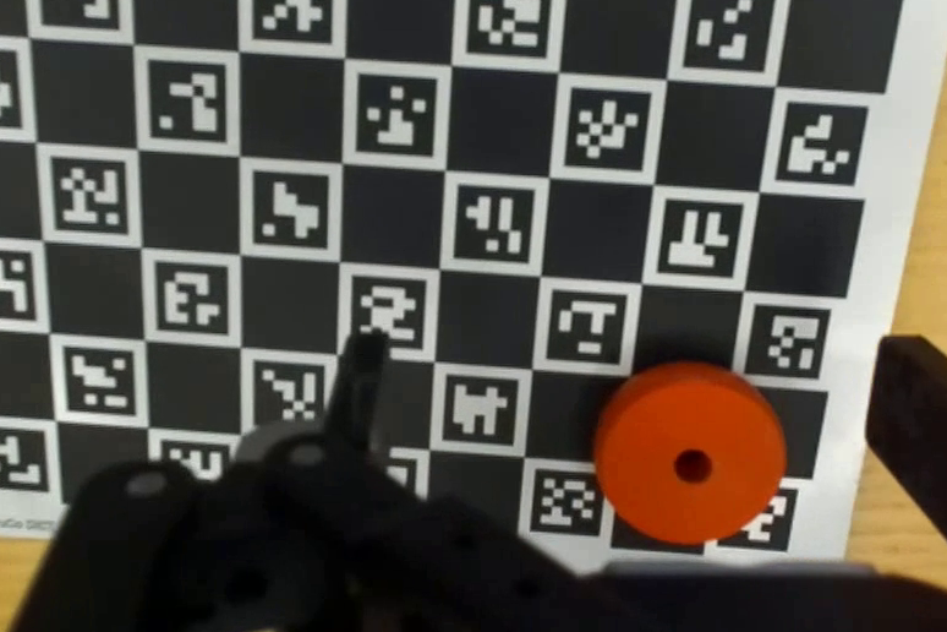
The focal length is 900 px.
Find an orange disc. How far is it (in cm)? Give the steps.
Location: (689, 409)
Edge pixels: (592, 453), (786, 453)
Size in the image = 786 - 592 = 194 px
Actual size ≈ 3.8 cm
Distance = focal length · actual size / size in the image = 900 · 3.8 / 194 = 17.6 cm
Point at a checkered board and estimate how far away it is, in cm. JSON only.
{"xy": [401, 5], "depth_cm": 16.5}
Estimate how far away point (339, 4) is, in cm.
16.5
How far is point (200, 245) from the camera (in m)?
0.179
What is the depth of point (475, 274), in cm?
17.8
